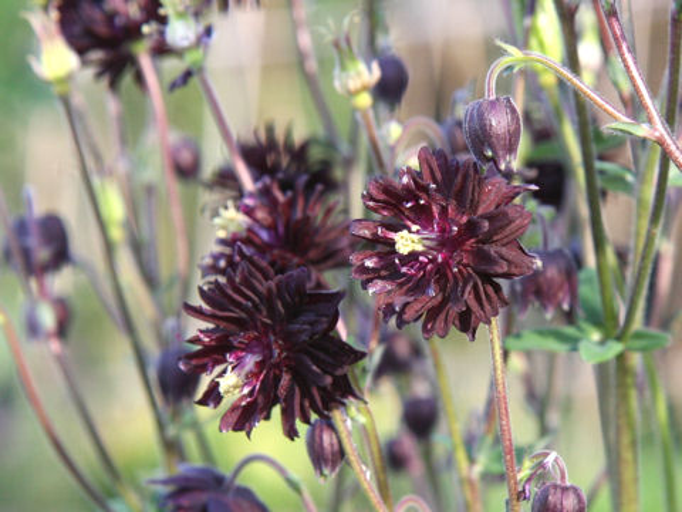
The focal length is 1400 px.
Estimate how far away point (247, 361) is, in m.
0.30
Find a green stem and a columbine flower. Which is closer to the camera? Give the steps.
Green stem: pixel (120, 293), depth ≈ 39.7 cm
Columbine flower: pixel (441, 245), depth ≈ 29.3 cm
Comparison: 29.3 < 39.7
Closer: columbine flower
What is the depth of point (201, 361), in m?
0.30
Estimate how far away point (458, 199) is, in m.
0.28
